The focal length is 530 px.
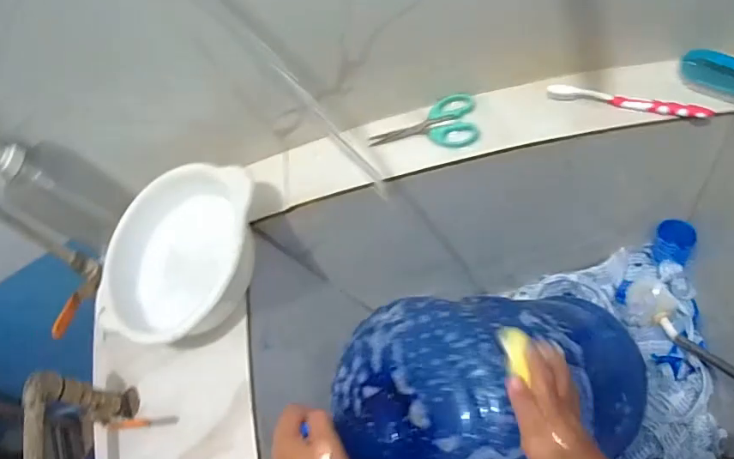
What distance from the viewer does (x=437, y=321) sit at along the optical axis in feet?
1.53

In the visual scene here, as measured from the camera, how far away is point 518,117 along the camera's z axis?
1.839 feet

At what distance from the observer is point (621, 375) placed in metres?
0.55

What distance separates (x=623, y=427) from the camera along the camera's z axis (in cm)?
54.5

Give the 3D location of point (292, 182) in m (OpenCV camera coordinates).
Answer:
(-0.090, -0.058, 0.626)

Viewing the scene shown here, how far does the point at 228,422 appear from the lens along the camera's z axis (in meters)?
0.53

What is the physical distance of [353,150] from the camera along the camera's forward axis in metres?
0.62

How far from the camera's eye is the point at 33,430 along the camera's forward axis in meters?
0.43

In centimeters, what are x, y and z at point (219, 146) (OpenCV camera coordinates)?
(-17.5, -10.1, 60.3)

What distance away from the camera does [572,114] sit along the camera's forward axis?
53.9cm

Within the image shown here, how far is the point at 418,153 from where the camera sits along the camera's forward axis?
58.0cm
